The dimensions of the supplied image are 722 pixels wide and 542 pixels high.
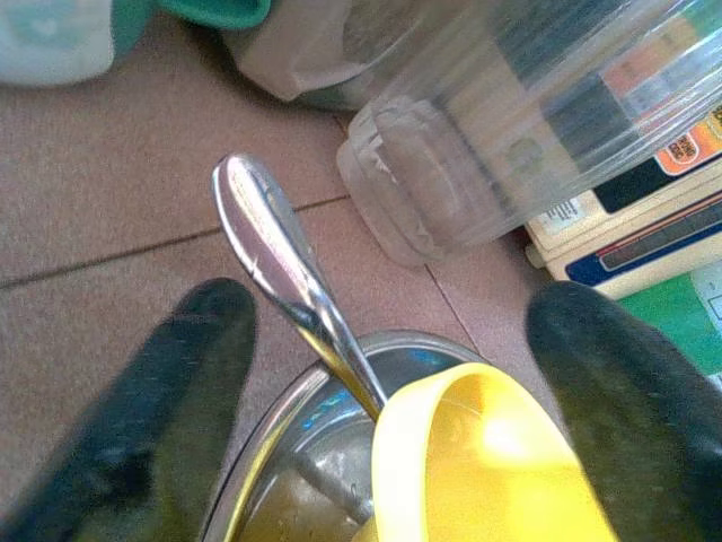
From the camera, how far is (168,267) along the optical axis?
5.29 inches

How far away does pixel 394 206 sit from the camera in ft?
0.667

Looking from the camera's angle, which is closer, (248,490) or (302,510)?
(248,490)

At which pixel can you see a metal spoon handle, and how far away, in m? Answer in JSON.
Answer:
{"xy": [274, 254], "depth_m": 0.102}

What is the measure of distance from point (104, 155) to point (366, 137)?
0.342 feet

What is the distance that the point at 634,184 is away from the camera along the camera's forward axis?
23.9cm

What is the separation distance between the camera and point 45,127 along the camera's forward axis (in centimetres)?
12.7

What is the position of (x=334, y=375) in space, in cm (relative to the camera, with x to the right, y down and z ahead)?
(-0.8, 2.8, 11.8)

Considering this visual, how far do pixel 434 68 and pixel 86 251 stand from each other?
0.135 metres

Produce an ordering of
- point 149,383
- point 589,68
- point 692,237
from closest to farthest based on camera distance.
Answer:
1. point 149,383
2. point 589,68
3. point 692,237

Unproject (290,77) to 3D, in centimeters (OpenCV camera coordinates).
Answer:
(-2.9, -7.5, 17.5)

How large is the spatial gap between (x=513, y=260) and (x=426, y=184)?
126 millimetres

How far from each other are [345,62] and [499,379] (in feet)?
0.432

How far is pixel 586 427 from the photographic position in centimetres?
7.7

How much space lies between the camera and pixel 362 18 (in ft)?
0.525

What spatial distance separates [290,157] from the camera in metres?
0.196

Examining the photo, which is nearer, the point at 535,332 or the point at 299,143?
the point at 535,332

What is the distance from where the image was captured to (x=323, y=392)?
12.2 centimetres
